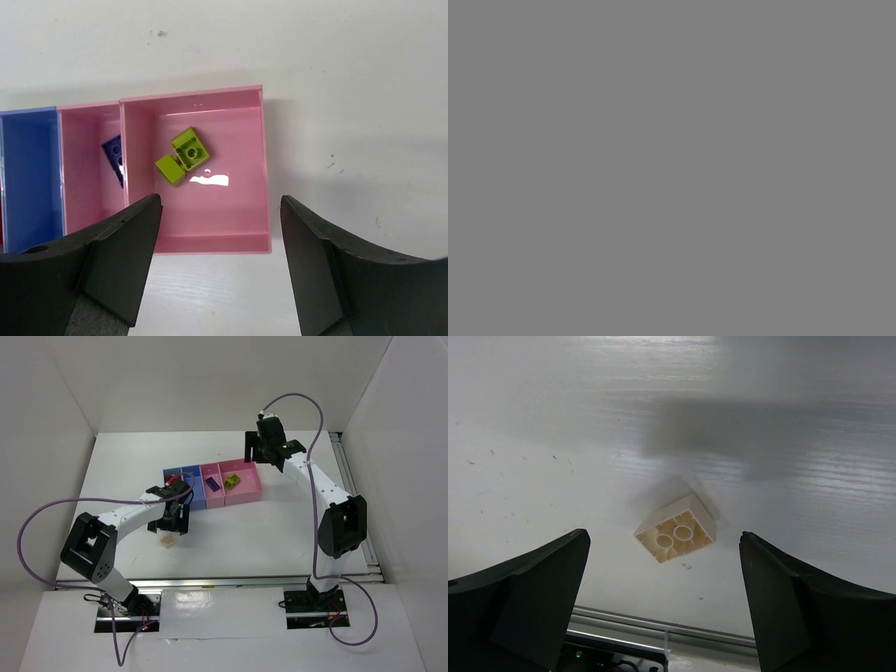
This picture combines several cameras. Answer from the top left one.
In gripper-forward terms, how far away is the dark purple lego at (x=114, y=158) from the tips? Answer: 15.2 cm.
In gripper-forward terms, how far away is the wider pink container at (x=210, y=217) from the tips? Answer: 9.3 cm.
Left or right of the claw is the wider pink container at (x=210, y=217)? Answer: Left.
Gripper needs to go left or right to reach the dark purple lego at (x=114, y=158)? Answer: Left.
